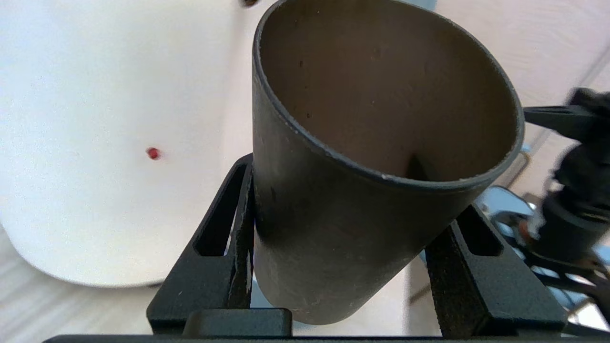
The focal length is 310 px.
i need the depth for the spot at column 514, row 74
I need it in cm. 109.5 centimetres
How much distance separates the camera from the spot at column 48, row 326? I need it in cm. 21.8 centimetres
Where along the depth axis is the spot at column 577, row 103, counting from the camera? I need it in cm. 38.5 centimetres
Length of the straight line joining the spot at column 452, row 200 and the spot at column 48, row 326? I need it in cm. 27.9 centimetres
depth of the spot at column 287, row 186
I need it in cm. 8.3 centimetres
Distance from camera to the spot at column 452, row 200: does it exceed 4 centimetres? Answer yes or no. yes
